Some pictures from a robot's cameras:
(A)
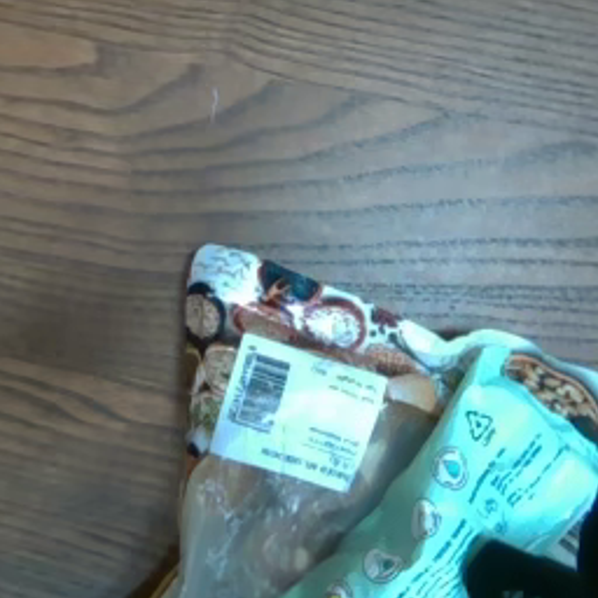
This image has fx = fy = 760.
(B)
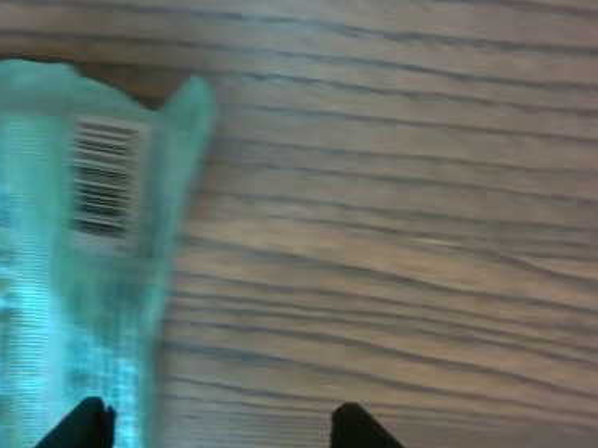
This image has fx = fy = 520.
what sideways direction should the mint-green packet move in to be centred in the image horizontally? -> Right
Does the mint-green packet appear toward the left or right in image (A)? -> Right
